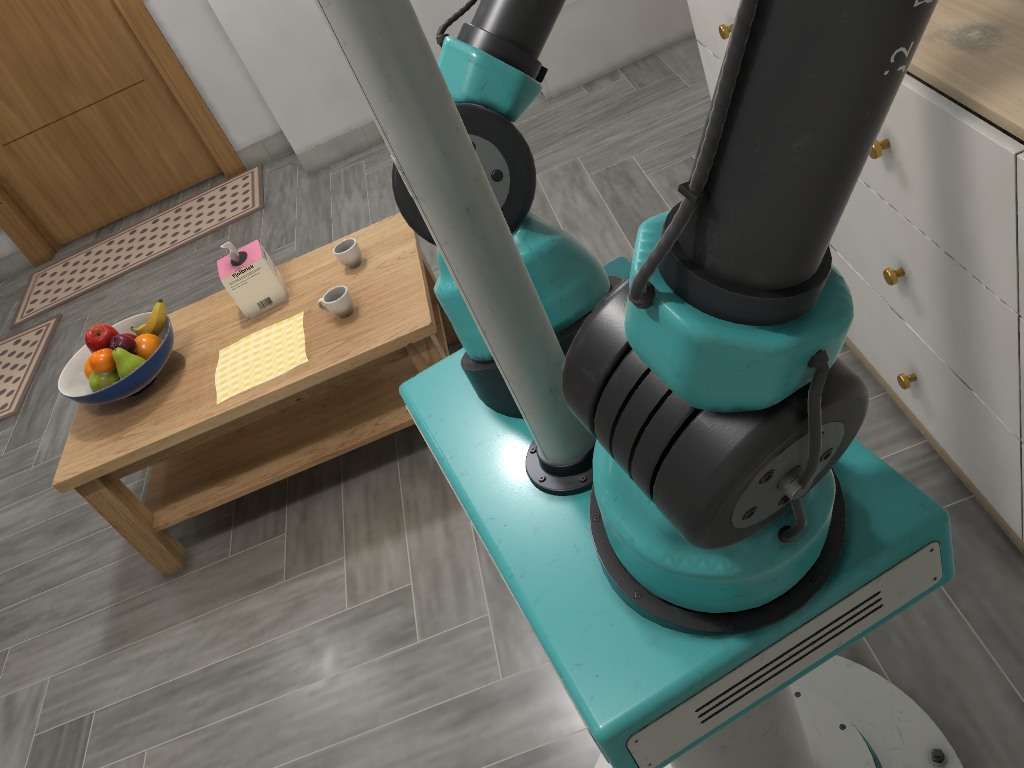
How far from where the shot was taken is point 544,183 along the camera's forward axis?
296.0cm

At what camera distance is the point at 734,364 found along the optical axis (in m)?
0.411

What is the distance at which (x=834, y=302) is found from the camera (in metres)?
0.422

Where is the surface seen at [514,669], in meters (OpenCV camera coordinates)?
(0.005, 0.518, 1.642)

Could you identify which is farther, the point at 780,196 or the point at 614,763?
the point at 614,763

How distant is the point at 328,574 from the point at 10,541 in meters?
1.156

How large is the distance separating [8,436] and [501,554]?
283.9 centimetres

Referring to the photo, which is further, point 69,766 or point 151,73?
point 151,73

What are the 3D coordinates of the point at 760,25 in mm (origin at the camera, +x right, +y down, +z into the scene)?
(90, -130, 328)

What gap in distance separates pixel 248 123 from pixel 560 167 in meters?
1.674

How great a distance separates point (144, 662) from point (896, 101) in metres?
1.838

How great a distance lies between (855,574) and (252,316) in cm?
180.3

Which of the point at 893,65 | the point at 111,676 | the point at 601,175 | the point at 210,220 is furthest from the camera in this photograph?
the point at 210,220

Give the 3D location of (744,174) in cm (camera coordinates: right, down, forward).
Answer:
(9.3, -8.4, 36.2)

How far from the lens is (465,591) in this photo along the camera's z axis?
1818 millimetres

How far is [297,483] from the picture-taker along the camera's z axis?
227.3 centimetres

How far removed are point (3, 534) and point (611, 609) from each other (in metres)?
2.483

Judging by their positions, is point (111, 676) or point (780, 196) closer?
point (780, 196)

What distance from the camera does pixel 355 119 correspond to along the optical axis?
3.661 metres

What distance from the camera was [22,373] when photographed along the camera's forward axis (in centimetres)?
333.1

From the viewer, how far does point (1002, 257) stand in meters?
1.089

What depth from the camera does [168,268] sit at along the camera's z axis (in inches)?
140.93

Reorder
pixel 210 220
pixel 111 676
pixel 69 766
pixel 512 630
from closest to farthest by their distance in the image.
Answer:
1. pixel 512 630
2. pixel 69 766
3. pixel 111 676
4. pixel 210 220
